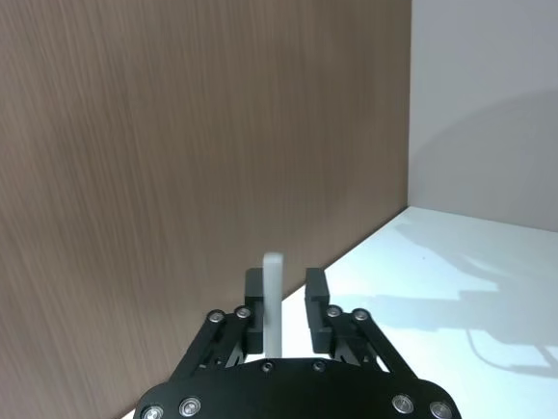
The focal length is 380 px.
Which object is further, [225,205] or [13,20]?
[225,205]

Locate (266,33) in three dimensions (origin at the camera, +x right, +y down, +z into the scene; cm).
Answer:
(-1.4, -19.6, 41.5)

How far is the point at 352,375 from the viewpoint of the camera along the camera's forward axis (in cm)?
13.4

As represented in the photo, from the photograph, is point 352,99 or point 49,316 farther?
point 352,99

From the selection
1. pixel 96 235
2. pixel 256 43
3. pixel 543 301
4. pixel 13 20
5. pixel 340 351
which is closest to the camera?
pixel 340 351

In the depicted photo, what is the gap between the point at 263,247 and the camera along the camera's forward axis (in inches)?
19.24

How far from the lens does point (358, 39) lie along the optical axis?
0.55 metres

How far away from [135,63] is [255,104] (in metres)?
0.15

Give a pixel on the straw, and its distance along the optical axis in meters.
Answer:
(274,298), 0.165 meters

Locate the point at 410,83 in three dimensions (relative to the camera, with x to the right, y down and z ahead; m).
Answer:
(0.242, -0.234, 0.700)

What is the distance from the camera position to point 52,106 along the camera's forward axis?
10.78 inches

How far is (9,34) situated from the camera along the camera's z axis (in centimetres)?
24.6

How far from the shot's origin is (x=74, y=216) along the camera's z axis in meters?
0.30

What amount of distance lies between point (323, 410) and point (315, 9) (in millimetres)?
468

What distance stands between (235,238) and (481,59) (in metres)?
0.50

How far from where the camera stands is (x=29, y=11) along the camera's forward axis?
0.824 ft

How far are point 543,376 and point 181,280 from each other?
0.38 metres

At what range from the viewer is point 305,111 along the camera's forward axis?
0.50 metres
